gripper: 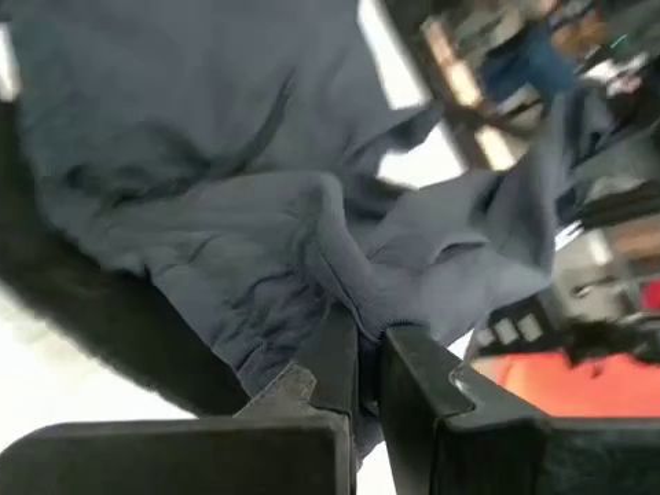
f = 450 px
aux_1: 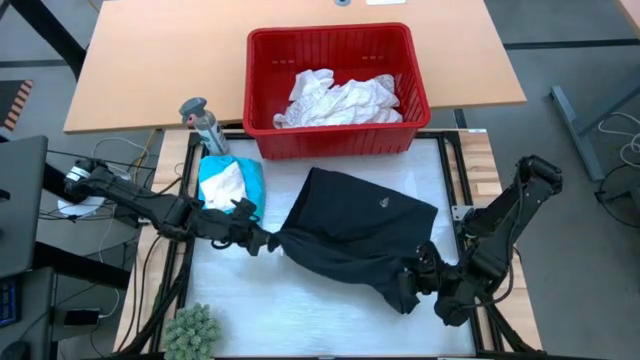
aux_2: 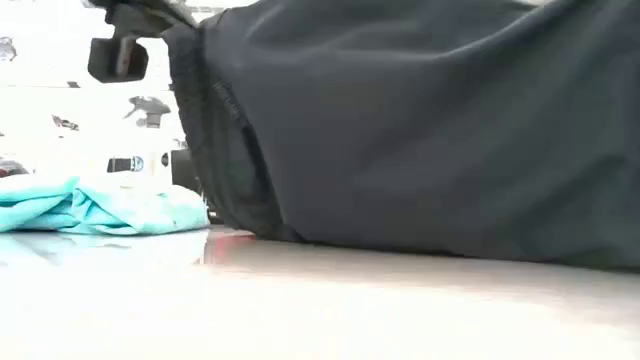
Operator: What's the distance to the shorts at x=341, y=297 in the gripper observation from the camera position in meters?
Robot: 0.107m
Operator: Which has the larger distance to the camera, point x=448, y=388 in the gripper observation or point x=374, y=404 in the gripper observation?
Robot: point x=374, y=404 in the gripper observation
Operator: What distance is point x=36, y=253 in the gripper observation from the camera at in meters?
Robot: 0.217m
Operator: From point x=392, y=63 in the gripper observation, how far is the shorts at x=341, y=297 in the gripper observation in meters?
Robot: 0.526m
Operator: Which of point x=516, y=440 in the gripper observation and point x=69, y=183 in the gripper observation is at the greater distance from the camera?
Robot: point x=69, y=183 in the gripper observation
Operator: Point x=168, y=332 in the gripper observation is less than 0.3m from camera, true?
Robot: yes
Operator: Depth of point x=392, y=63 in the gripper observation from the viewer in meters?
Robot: 0.566m
